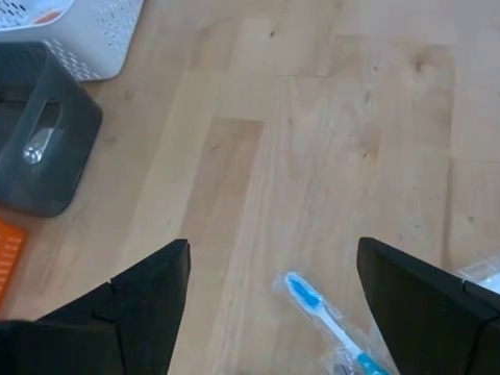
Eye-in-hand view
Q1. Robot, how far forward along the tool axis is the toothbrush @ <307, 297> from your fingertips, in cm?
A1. For the fingertips to be even with the toothbrush @ <307, 297>, the arm must advance 8.5 cm.

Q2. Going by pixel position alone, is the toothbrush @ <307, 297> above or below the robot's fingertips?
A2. In the shot, the toothbrush @ <307, 297> is below the robot's fingertips.

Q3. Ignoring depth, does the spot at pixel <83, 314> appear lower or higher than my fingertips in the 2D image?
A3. In the 2D image, the spot at pixel <83, 314> appears lower than the fingertips.

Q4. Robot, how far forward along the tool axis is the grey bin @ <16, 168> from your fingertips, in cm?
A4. For the fingertips to be even with the grey bin @ <16, 168>, the arm must advance 14.5 cm.

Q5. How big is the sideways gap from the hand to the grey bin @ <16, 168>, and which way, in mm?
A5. Centering the tool tip on the grey bin @ <16, 168> calls for a sideways translation of 179 mm left.

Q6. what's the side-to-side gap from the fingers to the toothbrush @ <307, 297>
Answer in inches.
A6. Centering the tool tip on the toothbrush @ <307, 297> calls for a sideways translation of 1.3 in right.

